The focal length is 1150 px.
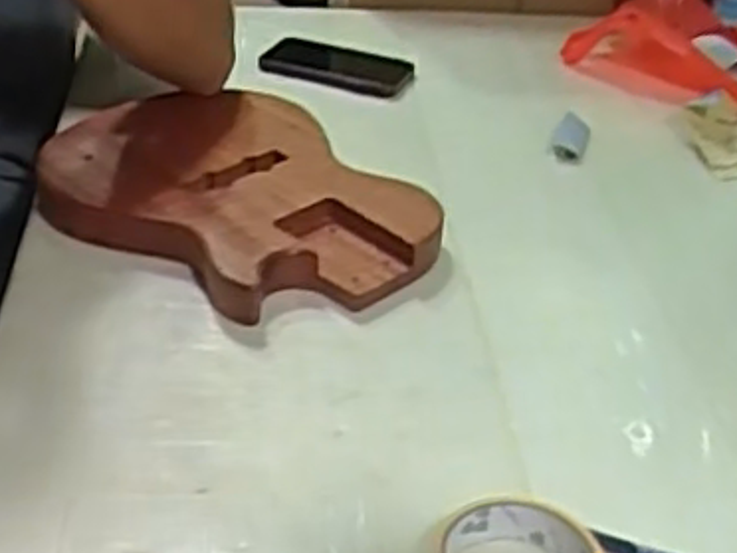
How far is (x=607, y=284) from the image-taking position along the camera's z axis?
810 millimetres

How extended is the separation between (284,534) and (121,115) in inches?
16.75

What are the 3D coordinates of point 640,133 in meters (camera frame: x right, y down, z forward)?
(0.236, -0.123, 0.993)

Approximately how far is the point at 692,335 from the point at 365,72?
42.8 centimetres

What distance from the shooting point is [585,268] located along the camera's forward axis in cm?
82.5

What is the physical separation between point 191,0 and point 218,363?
34.5 centimetres

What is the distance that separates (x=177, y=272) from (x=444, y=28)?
0.486 meters

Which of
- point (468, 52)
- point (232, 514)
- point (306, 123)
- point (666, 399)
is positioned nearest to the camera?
point (232, 514)

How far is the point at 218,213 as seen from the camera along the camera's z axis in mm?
791

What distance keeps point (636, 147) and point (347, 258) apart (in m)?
0.321

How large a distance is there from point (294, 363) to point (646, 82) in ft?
1.723

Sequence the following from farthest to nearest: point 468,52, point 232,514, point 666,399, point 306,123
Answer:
point 468,52 > point 306,123 > point 666,399 > point 232,514

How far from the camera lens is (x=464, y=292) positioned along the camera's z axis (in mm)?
799

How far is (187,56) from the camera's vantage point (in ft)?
3.066

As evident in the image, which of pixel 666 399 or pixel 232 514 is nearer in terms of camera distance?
pixel 232 514

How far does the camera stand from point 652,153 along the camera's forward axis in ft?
3.174

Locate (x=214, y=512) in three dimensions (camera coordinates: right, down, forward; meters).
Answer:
(-0.082, 0.127, 0.622)

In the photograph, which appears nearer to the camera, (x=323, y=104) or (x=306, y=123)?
(x=306, y=123)

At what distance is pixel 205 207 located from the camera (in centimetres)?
79.7

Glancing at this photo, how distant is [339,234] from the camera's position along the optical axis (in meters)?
0.800

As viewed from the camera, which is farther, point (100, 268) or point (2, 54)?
point (2, 54)

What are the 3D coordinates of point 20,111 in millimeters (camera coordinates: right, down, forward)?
(-331, -156, 1089)

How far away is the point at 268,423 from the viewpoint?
678 millimetres
